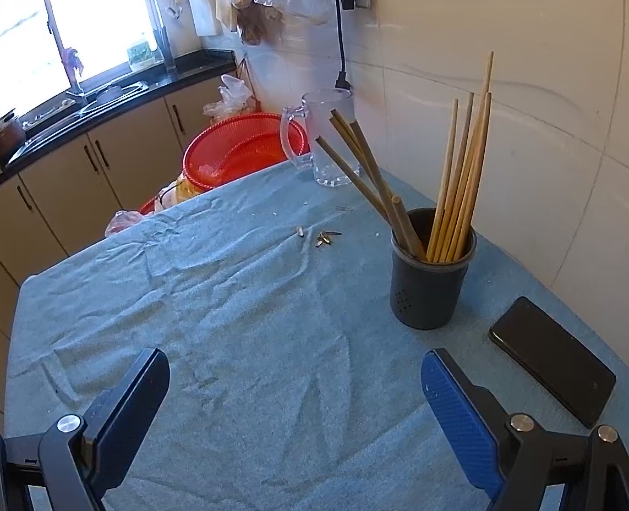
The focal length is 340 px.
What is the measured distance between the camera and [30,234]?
1152 millimetres

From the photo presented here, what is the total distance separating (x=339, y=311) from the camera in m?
0.37

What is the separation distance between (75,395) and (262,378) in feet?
0.78

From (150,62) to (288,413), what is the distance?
193.9 centimetres

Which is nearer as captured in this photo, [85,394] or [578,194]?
[85,394]

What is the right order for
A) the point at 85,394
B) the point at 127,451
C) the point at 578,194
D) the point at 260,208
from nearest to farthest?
1. the point at 127,451
2. the point at 85,394
3. the point at 578,194
4. the point at 260,208

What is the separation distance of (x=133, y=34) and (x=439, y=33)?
177.4cm

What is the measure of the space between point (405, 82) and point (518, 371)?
526 mm

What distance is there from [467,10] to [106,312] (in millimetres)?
680

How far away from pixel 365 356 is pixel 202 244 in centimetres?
29.2

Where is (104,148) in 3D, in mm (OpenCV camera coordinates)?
(-881, -458, 1182)

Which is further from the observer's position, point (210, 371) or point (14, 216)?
point (14, 216)

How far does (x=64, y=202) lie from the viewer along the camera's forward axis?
1189mm

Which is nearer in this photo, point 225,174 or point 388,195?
point 388,195

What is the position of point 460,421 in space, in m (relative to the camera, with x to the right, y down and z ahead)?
(0.043, 0.048, 0.084)

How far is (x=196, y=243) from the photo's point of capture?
0.48 m

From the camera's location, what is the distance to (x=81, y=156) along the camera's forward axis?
1.14 metres

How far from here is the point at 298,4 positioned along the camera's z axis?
569 millimetres

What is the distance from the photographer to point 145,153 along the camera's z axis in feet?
4.25

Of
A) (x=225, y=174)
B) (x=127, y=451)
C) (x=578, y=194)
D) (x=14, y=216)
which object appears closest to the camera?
(x=127, y=451)

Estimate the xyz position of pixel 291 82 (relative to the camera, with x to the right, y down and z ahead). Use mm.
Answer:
(-66, -537, 954)

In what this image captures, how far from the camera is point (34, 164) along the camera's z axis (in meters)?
1.02

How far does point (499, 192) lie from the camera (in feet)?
1.64
